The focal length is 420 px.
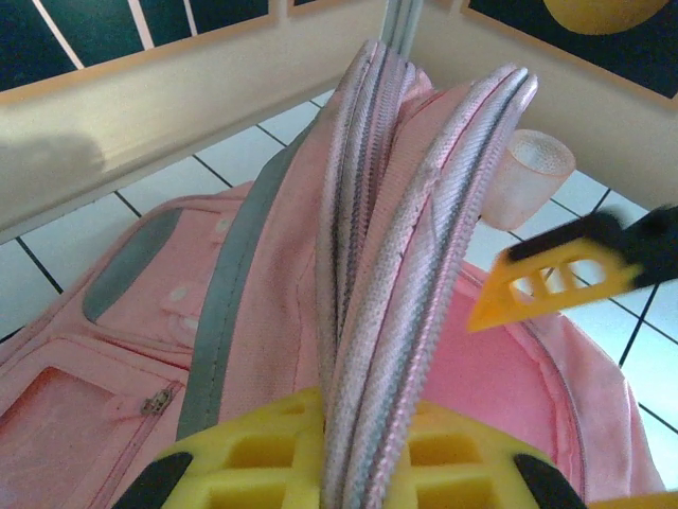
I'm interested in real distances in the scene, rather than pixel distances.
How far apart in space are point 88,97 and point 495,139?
0.452 metres

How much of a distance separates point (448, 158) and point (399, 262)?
20mm

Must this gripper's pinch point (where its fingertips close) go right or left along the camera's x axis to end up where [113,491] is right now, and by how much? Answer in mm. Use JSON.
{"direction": "left", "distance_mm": 147}

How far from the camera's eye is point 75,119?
40.9cm

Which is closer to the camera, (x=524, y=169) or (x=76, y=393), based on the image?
(x=76, y=393)

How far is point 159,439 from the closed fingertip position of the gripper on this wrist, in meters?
0.242

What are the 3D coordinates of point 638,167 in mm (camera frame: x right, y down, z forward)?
(426, -127, 586)

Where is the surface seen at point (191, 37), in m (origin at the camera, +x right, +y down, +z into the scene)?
(-0.160, -0.241, 0.457)

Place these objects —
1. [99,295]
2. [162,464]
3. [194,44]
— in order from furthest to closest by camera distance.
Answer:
[194,44] → [99,295] → [162,464]

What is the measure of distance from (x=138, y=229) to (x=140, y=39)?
191 mm

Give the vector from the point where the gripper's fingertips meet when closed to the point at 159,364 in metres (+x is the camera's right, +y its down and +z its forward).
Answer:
(-0.139, 0.049, 0.229)

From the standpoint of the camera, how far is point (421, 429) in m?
0.072

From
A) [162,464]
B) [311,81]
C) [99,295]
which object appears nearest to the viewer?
[162,464]

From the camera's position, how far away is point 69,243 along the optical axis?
403 mm

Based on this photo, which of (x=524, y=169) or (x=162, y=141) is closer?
(x=524, y=169)

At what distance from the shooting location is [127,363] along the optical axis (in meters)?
0.327

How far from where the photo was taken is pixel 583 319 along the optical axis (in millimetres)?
429

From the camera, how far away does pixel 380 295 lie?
0.063 metres

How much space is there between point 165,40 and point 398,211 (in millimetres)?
470

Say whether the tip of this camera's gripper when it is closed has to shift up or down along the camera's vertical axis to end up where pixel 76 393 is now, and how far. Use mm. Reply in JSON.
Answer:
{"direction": "down", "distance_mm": 70}

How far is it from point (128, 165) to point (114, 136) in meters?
0.037

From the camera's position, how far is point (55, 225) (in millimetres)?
413

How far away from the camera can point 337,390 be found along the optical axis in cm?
6.2

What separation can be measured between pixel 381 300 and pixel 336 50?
0.671 meters

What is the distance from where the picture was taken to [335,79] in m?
0.666

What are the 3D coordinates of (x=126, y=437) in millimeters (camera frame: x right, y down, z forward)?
(-148, 127, 293)

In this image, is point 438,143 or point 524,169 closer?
point 438,143
